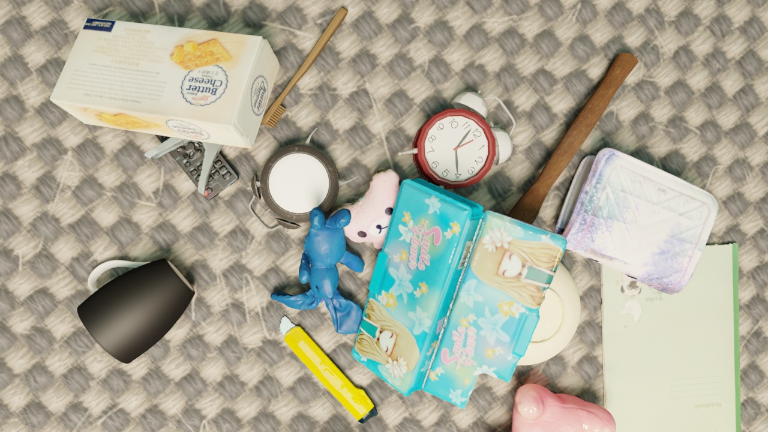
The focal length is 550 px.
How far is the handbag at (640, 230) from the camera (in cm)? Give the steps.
Edge pixels: (570, 186), (705, 246)
Actual size ≈ 17.5 cm
Size in pixels = sqrt((705 - 570)^2 + (246 - 186)^2) = 148 px
Distance = focal length * actual size / size in pixels = 550 * 17.5 / 148 = 65.0 cm
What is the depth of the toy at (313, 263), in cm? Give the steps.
Edge pixels: (342, 208), (342, 334)
Actual size ≈ 14.1 cm
Size in pixels = 334 - 208 = 126 px
Distance = focal length * actual size / size in pixels = 550 * 14.1 / 126 = 61.5 cm
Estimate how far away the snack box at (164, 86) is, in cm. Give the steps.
Edge pixels: (64, 63), (270, 95)
Actual size ≈ 21.7 cm
Size in pixels = sqrt((270 - 64)^2 + (95 - 63)^2) = 208 px
Distance = focal length * actual size / size in pixels = 550 * 21.7 / 208 = 57.4 cm
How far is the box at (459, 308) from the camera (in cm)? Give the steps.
Edge pixels: (476, 203), (404, 395)
Actual size ≈ 21.9 cm
Size in pixels = sqrt((476 - 404)^2 + (395 - 203)^2) = 205 px
Distance = focal length * actual size / size in pixels = 550 * 21.9 / 205 = 58.8 cm
